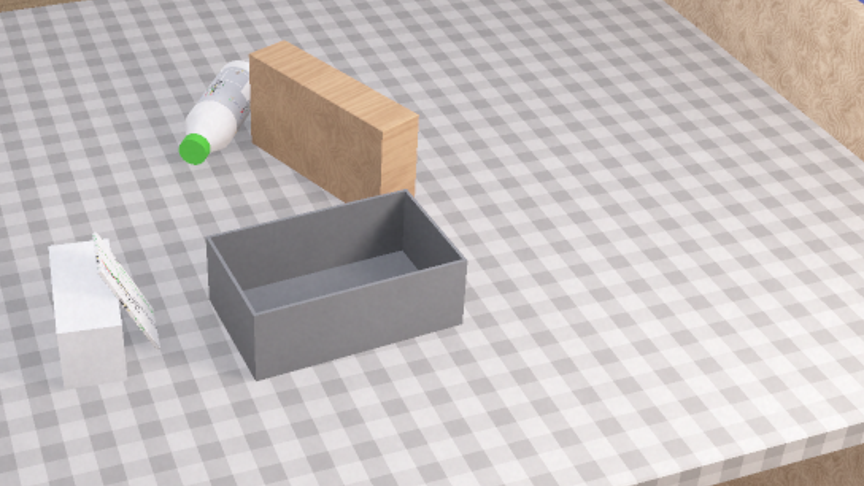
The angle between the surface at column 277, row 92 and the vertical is 0°.
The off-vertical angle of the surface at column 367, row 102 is 90°.
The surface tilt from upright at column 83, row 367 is 0°.
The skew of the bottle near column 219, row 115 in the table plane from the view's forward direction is 11°.
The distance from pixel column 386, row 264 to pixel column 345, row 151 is 12.6 cm.
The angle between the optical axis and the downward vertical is 54°.
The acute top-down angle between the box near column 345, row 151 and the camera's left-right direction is 45°.
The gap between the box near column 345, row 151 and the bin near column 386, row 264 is 4.6 cm.
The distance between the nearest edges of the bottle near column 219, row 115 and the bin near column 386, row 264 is 19.4 cm.
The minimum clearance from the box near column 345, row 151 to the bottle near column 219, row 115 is 1.1 cm.
